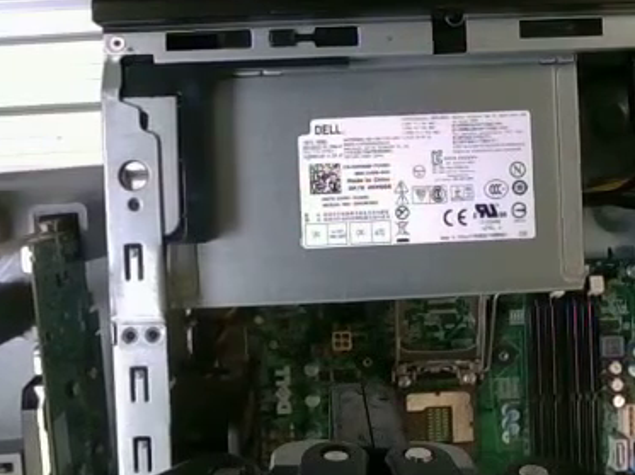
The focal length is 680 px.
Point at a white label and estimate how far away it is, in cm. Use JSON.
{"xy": [412, 181], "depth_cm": 22.3}
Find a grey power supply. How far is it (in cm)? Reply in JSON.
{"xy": [264, 244], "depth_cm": 22.2}
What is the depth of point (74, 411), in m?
0.323
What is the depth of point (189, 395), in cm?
23.6
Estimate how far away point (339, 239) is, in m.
0.223
